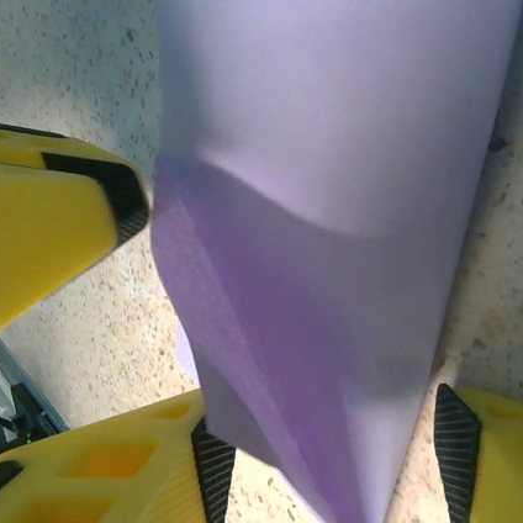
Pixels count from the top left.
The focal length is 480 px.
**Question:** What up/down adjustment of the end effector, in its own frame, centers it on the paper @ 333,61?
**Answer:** Up 6.2 centimeters.

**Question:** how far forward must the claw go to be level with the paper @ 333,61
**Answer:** 2.2 centimeters.

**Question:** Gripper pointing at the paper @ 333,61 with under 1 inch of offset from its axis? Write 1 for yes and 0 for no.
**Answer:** 0

